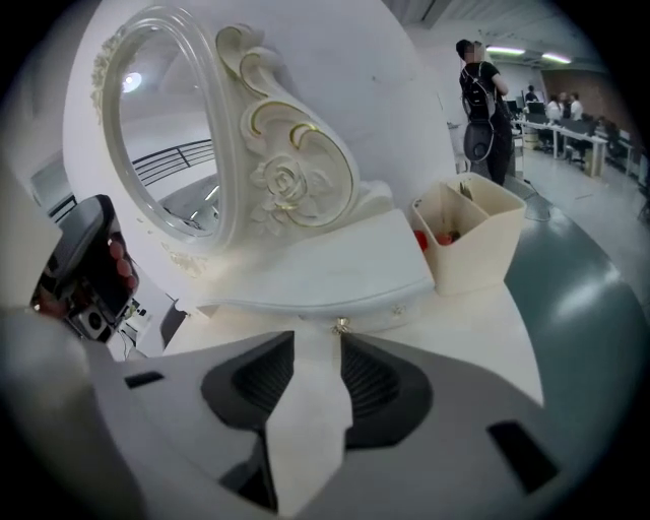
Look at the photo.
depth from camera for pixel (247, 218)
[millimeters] 254 millimeters
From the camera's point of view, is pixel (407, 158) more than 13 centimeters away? yes
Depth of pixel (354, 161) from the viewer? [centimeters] 17.6 centimeters
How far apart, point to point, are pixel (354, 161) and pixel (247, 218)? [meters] 0.199 meters
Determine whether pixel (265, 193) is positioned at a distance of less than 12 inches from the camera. yes
